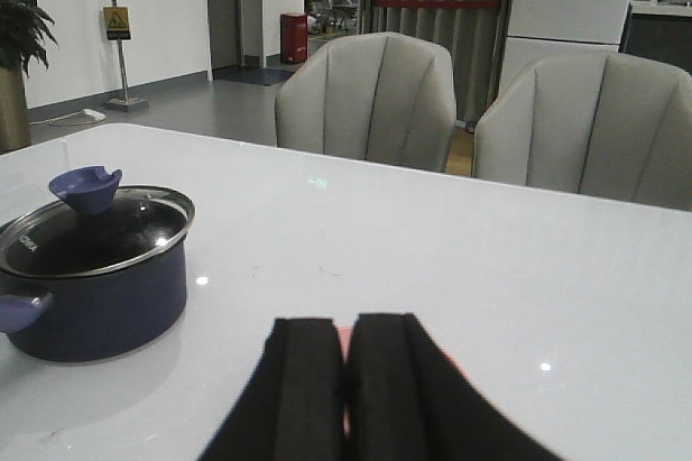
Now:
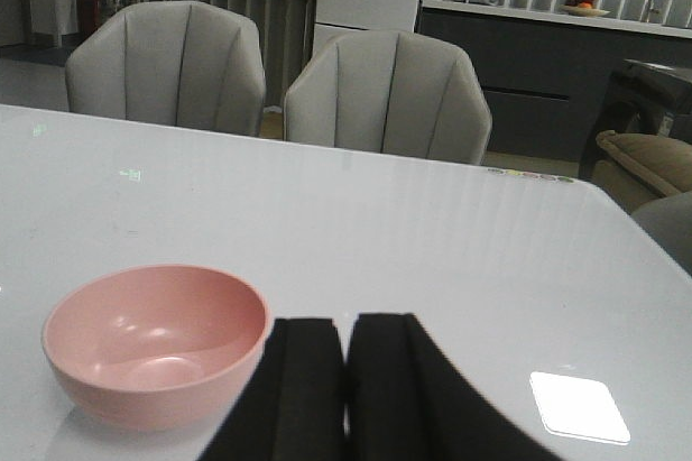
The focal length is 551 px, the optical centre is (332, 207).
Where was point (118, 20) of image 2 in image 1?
[321, 55]
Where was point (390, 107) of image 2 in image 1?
[594, 135]
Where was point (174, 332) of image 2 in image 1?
hidden
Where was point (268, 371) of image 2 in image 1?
on the gripper
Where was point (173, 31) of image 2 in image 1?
[369, 63]
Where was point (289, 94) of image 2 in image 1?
[481, 123]
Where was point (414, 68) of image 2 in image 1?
[625, 94]
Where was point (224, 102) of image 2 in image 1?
[414, 131]
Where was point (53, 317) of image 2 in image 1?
hidden
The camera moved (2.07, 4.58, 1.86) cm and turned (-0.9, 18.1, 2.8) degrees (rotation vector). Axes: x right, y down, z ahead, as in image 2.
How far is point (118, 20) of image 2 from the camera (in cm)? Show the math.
In image 1: (321, 55)
Lens distortion: small
Without the rotation = (321, 55) rotated by (0.9, -18.1, -2.8) degrees = (131, 41)
Shift in y = 41 - 20 = 21 px
Pixels from centre = 41 - 207 = -166 px
Depth = (focal length · move down - pixels from centre · move ahead) / shift = (551 · 4.58 - (-166) · 1.86) / 21 = (2523.58 - (-308.76)) / 21 = 2832.34 / 21 = 134.9 cm
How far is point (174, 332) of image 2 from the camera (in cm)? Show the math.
In image 1: hidden, so can't triangulate
Depth by eye ≈ 40.8 cm
